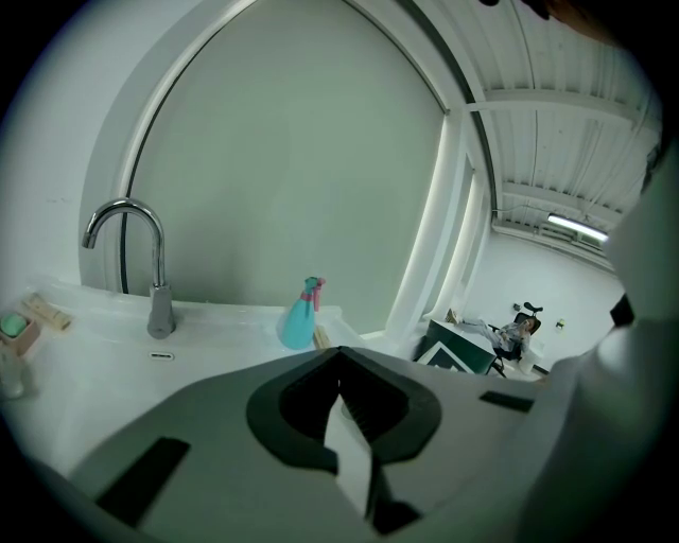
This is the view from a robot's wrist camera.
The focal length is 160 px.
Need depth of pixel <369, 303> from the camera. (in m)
Roughly 1.043m
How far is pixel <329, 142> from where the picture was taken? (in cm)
Roughly 54.1cm
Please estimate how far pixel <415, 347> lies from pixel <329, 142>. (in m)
Roughly 1.704m
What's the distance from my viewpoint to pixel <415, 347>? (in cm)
Roughly 138.5cm
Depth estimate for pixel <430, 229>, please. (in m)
Roughly 1.071m
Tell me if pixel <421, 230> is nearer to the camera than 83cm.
No
